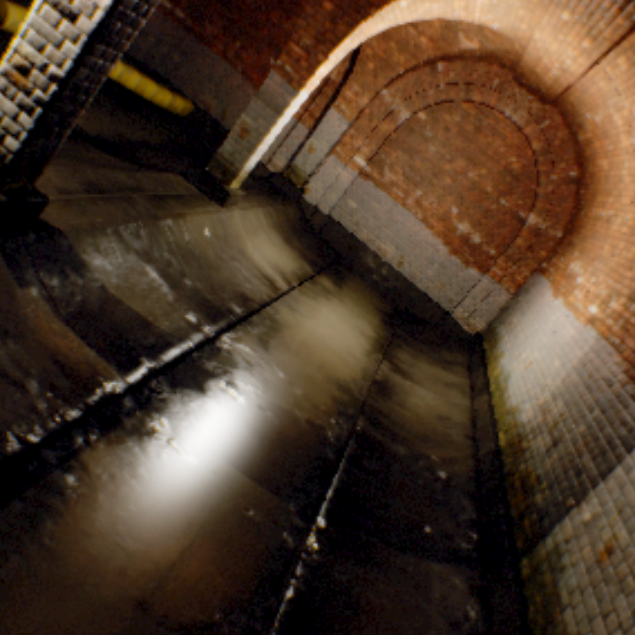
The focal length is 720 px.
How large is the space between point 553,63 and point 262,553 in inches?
317

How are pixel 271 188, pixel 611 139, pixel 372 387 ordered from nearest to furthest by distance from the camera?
pixel 372 387 < pixel 611 139 < pixel 271 188

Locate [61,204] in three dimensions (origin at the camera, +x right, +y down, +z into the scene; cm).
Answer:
(-214, -95, 606)

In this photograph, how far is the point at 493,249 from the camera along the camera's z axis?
46.4 ft

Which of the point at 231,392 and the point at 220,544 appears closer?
the point at 220,544

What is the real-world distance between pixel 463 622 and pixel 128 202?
4960 mm

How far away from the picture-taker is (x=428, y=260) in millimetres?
14445

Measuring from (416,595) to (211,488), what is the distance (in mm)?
1642

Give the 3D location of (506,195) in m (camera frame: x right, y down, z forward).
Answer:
(3.73, -2.40, 13.93)

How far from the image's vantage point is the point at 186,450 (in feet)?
17.0

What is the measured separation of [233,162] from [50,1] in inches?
201

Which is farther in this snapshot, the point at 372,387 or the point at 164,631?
the point at 372,387

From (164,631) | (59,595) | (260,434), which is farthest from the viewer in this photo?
(260,434)

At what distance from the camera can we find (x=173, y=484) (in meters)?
4.76

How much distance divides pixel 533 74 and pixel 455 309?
4.76m

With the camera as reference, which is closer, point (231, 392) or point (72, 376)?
point (72, 376)

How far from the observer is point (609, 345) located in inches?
280

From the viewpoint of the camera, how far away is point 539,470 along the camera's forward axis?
6.47 m

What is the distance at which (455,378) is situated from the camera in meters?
10.9

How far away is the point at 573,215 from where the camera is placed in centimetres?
1294

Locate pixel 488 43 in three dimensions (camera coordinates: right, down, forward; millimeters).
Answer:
(2809, -4484, 11583)

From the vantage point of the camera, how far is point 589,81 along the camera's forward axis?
9638 millimetres

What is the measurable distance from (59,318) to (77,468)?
4.22ft
